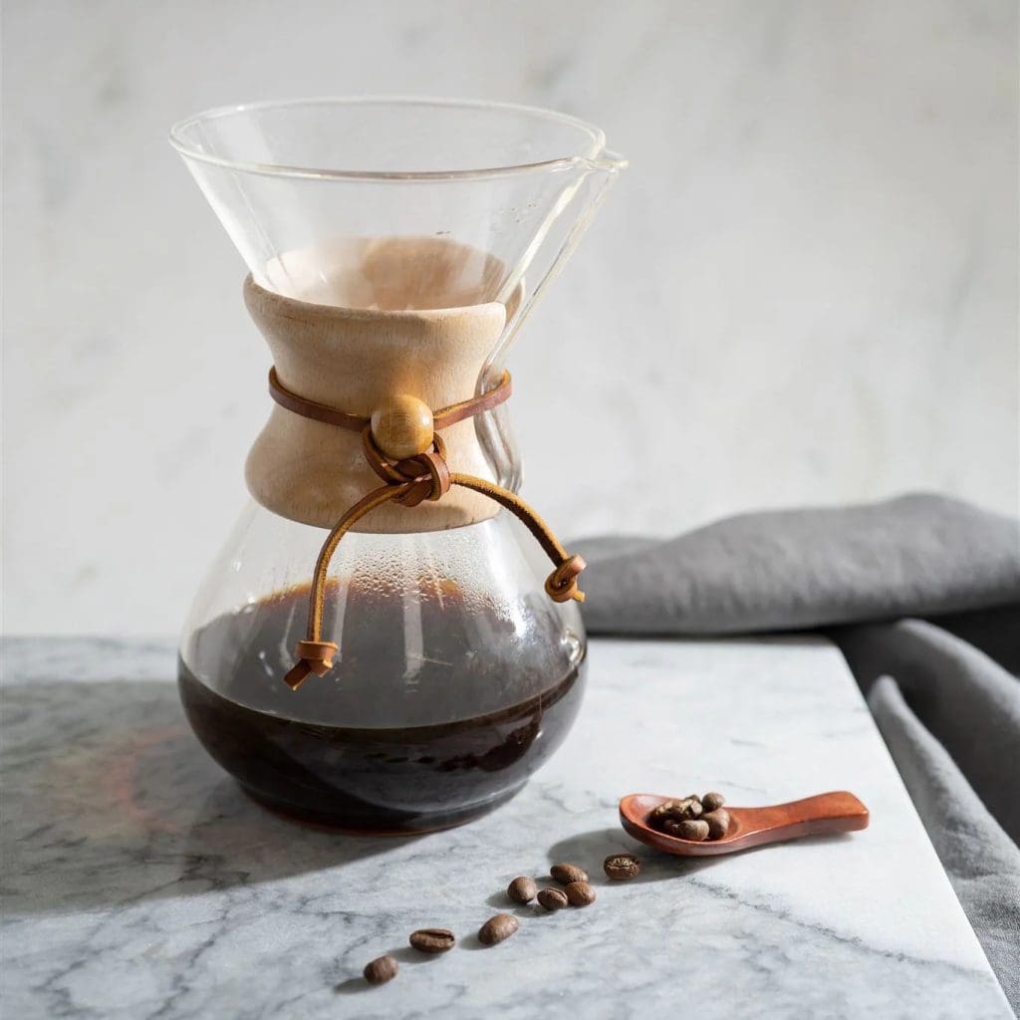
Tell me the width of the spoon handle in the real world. 1.2 centimeters.
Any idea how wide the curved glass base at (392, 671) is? 12.4 centimeters.
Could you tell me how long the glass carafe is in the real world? 22.1 centimeters.
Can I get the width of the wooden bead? 1.9 centimeters.
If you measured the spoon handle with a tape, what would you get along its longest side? 4.1 centimeters.
